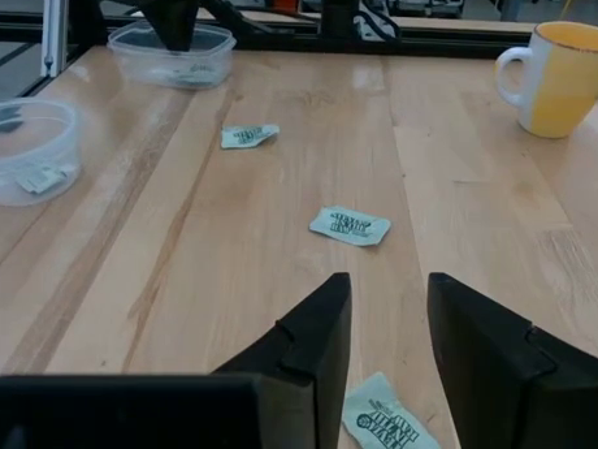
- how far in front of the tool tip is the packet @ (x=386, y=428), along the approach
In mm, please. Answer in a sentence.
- Counting only the direction the gripper points, the packet @ (x=386, y=428) is ahead of the jaw tips by 76 millimeters.
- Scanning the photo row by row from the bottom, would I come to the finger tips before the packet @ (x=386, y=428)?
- No.
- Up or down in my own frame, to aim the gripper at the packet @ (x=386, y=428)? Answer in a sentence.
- To aim directly at the packet @ (x=386, y=428), the end effector must shift, in its own frame, down.
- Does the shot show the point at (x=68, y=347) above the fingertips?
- No.
